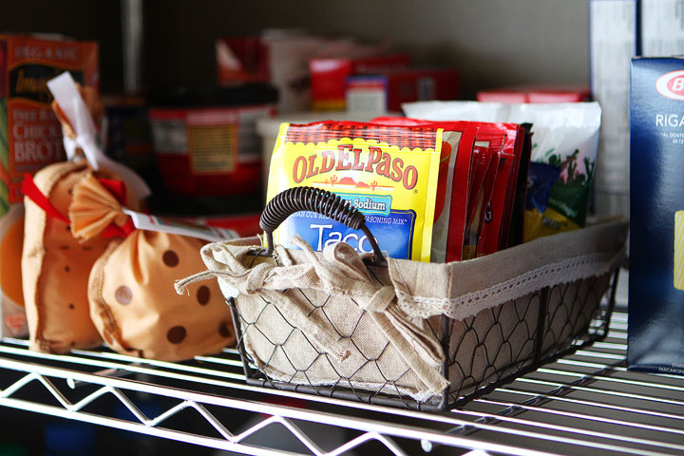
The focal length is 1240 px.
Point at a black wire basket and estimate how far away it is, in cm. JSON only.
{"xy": [459, 338], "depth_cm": 80.2}
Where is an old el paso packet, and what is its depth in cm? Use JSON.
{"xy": [361, 182], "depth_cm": 83.9}
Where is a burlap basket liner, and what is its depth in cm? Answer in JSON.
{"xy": [408, 312], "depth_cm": 78.2}
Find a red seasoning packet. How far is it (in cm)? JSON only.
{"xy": [448, 183], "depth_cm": 83.2}
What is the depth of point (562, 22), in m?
1.213
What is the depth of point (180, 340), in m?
0.970
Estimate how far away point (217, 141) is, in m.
1.149
